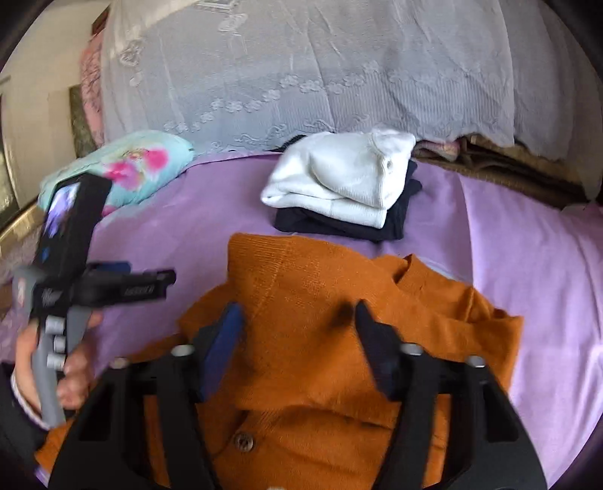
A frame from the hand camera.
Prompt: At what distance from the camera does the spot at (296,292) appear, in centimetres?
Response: Depth: 12.1 cm.

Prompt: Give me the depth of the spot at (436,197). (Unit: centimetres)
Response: 31.5 cm or so.

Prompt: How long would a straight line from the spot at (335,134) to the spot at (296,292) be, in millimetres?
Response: ~317 mm

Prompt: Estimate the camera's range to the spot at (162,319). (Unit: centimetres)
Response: Approximately 19.6 cm.

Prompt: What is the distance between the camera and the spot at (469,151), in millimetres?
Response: It's about 408 mm away.

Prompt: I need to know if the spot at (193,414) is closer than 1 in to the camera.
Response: nope

